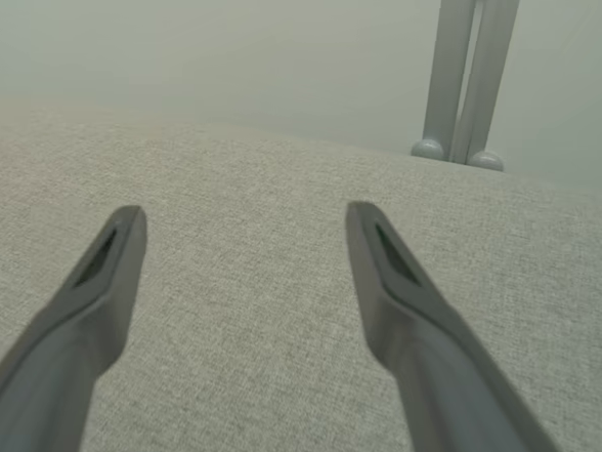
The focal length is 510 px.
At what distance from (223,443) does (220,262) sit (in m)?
0.09

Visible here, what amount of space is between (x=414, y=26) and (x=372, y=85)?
0.09 meters

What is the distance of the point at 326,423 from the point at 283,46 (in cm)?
57.3

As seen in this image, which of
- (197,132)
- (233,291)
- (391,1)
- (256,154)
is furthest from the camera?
(391,1)

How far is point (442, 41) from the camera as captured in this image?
595mm

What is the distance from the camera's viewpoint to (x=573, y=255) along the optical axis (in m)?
0.27

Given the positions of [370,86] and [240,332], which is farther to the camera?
[370,86]

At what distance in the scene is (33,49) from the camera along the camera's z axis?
2.779 feet

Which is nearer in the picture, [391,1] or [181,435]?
[181,435]

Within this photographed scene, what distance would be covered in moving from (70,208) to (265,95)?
47.3cm

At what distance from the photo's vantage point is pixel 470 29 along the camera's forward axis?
0.58 metres

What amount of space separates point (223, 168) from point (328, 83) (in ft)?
1.24

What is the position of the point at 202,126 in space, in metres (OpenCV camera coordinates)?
(-0.083, -0.084, 0.417)

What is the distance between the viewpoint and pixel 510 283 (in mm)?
252

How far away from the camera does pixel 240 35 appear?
682 millimetres

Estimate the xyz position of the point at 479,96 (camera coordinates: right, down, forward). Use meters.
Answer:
(0.206, -0.150, 0.609)

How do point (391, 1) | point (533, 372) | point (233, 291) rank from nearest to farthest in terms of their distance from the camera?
point (533, 372) → point (233, 291) → point (391, 1)

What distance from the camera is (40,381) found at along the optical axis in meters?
0.07

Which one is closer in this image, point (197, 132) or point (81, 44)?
point (197, 132)

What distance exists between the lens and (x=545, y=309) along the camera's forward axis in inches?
9.37

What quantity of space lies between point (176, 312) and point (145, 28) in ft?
2.09

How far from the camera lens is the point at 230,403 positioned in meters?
0.19

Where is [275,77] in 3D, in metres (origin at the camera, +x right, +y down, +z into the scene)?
(-0.034, -0.208, 0.698)
